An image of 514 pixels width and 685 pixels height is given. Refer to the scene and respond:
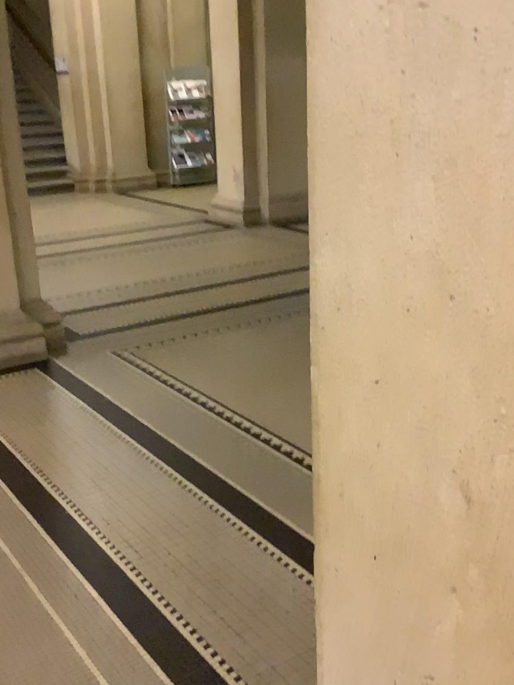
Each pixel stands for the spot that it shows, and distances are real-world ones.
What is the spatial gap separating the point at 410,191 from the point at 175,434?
2.86 metres

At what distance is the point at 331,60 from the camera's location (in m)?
1.11

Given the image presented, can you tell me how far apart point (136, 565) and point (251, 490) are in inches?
24.9

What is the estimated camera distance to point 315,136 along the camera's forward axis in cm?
117

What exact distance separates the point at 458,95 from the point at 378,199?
0.18m

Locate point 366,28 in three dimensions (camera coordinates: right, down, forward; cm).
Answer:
(13, -38, 104)

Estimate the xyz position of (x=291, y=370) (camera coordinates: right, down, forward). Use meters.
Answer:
(0.18, 0.15, 4.42)

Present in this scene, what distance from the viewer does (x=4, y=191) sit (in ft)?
15.4

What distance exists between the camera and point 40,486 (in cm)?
335

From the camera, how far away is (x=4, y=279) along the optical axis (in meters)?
4.81

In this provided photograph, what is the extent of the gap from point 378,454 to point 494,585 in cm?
24

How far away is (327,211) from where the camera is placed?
1184mm

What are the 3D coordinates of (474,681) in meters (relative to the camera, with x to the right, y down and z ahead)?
(0.29, 0.45, 1.13)

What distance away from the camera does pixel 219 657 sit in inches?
92.2

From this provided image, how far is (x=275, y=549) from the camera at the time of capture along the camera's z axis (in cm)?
287

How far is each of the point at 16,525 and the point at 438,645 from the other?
222 centimetres

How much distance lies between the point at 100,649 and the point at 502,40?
6.66ft

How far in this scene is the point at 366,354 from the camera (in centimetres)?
119
